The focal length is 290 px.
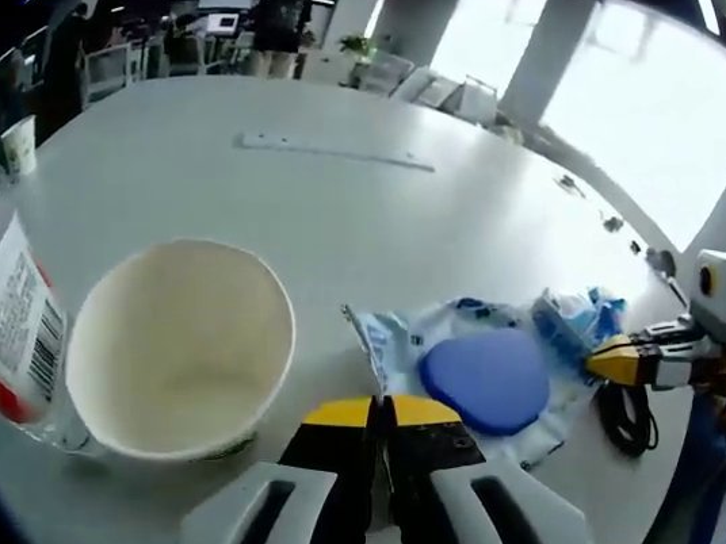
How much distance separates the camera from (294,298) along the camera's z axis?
0.180 metres

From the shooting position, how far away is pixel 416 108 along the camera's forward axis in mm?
840

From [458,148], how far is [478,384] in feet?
1.903

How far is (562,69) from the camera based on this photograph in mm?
1632

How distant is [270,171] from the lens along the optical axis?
28.6cm

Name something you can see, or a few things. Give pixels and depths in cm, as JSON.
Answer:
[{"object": "empty paper cup", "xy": [179, 344], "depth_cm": 9.3}]

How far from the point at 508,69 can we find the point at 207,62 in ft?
9.957

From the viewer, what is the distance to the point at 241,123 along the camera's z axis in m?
0.369

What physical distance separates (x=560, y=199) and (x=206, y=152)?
0.799m

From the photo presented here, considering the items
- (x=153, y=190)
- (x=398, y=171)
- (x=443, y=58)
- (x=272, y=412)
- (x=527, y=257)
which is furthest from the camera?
(x=443, y=58)

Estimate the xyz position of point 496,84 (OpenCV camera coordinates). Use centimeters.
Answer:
(147.0, -211.2, 245.8)

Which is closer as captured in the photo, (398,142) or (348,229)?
(348,229)

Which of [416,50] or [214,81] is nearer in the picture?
[214,81]

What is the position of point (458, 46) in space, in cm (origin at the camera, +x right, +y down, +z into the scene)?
(124.8, -304.7, 282.4)

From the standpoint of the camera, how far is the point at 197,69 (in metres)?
1.696

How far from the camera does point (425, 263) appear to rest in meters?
0.244

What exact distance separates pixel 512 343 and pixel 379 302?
10.4 cm

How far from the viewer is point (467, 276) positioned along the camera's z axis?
249 mm
